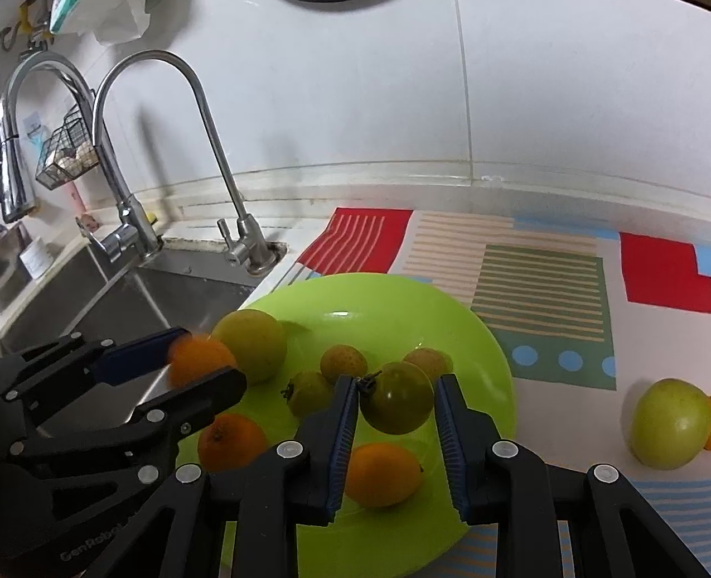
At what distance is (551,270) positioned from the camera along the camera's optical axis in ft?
0.818

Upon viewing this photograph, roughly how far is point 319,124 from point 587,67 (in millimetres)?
275

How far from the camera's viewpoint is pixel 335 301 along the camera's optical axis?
10.33 inches

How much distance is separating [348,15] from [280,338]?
293 millimetres

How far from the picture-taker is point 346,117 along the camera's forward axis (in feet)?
1.077

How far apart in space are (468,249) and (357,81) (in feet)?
0.652

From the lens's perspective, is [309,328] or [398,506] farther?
[309,328]

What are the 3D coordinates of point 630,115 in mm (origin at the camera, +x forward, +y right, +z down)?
(197, 232, -153)

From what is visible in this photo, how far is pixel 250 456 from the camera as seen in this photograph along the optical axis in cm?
15.8

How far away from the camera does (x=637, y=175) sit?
0.743 ft

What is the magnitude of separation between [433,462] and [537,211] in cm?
24.8

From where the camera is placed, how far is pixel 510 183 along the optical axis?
11.60 inches

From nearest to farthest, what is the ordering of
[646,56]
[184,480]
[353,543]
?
1. [184,480]
2. [353,543]
3. [646,56]

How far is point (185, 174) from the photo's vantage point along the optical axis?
49.4 cm

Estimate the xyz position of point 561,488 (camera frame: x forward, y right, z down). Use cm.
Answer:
(5.7, 4.4, 4.5)

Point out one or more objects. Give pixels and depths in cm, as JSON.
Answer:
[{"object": "dark green fruit", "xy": [396, 396], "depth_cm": 10.6}, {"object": "lime-green plate", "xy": [391, 314], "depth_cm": 24.1}, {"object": "mat", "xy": [670, 271], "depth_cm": 20.6}, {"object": "blurred orange", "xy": [196, 363], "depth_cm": 15.1}, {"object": "white tiled wall", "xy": [558, 103], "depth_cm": 22.7}]

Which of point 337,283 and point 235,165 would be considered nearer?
point 337,283

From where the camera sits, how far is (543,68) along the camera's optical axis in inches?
8.39
